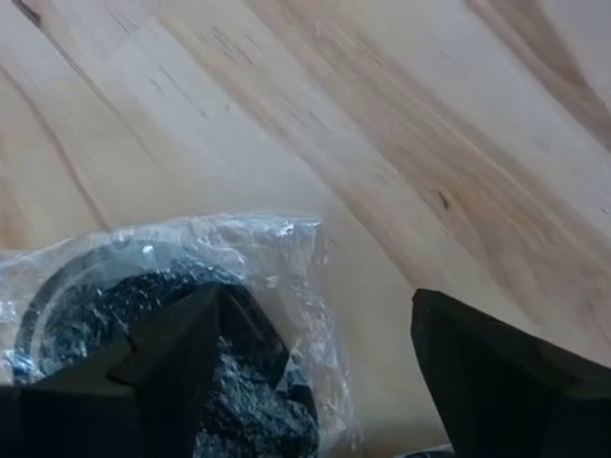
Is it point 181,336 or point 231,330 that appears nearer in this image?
point 181,336

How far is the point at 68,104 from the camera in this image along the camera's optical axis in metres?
0.122

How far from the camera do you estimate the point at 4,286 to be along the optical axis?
0.121m

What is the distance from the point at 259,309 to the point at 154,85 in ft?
0.242

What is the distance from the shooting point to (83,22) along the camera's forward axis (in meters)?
0.122

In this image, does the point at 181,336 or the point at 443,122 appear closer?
the point at 181,336

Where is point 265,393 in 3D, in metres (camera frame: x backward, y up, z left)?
(-0.112, -0.045, 0.011)

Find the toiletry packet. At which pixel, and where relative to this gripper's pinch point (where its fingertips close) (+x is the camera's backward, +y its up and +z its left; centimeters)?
(111, 299), offset (-0.3, -0.1, 5.8)

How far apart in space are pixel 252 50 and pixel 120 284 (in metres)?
0.078

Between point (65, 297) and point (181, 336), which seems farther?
point (65, 297)

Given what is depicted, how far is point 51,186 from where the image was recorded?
121mm

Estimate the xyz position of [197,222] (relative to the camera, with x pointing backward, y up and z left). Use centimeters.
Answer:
(-12.0, 0.2, 3.2)

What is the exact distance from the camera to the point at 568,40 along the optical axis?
0.119 m

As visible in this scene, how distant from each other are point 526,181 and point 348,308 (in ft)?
0.199

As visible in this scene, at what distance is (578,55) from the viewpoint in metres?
0.119

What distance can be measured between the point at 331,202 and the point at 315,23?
0.173 ft

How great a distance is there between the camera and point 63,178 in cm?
12.1

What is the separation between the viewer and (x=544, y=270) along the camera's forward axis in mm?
118
